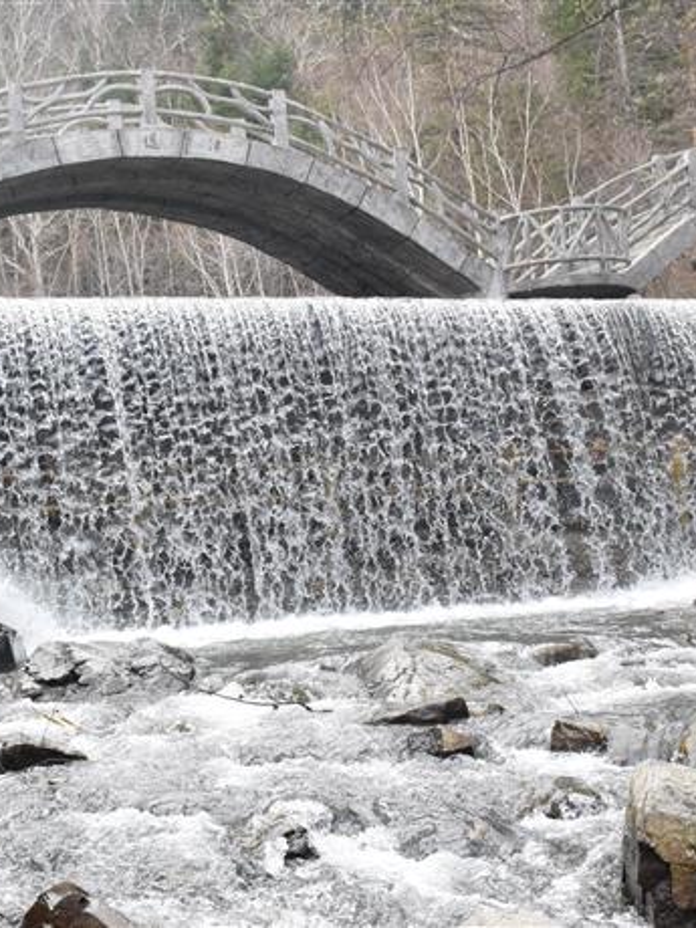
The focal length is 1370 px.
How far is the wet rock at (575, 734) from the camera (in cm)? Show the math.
Edge pixels: (549, 735), (609, 737)
Actual size ≈ 29.4 cm
Apparent size = √((609 - 549)² + (737 - 735)²) = 60 px
Depth = focal length · actual size / apparent size = 1370 · 29.4 / 60 = 671.3 cm
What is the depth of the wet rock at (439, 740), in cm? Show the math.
Edge pixels: (406, 745), (480, 739)
Actual size ≈ 37.0 cm
Apparent size = √((480 - 406)² + (745 - 739)²) = 74 px
Depth = focal length · actual size / apparent size = 1370 · 37.0 / 74 = 685.0 cm
